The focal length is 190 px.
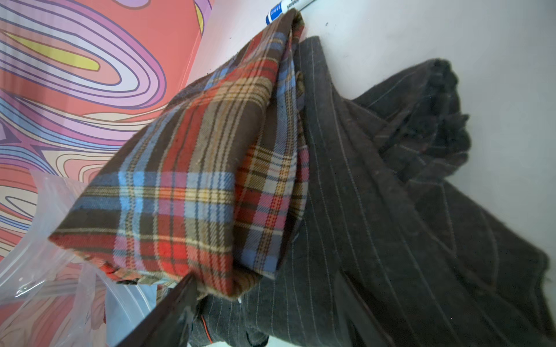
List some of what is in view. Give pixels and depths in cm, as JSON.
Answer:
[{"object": "shirt", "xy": [210, 180], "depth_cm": 9.0}]

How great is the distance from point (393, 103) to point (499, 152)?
45mm

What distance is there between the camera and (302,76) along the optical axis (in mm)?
140

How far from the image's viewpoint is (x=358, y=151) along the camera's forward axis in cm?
9.4

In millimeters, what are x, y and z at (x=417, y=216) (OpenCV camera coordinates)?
(56, 15, 72)

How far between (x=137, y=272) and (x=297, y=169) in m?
0.106

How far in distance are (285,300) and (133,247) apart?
0.089 m

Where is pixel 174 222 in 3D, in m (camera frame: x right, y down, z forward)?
(-0.047, 0.023, 0.096)

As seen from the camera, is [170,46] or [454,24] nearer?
[454,24]

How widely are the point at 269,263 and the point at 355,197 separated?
0.052 metres

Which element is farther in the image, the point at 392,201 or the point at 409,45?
the point at 409,45

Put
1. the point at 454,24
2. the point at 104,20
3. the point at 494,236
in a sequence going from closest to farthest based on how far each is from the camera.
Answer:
the point at 494,236, the point at 454,24, the point at 104,20

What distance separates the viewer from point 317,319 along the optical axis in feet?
0.318

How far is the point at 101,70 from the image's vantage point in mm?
456

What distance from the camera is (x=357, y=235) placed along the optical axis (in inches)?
3.49

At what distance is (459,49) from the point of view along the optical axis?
3.85 inches

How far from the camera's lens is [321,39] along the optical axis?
0.172 meters

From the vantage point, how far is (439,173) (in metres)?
0.077
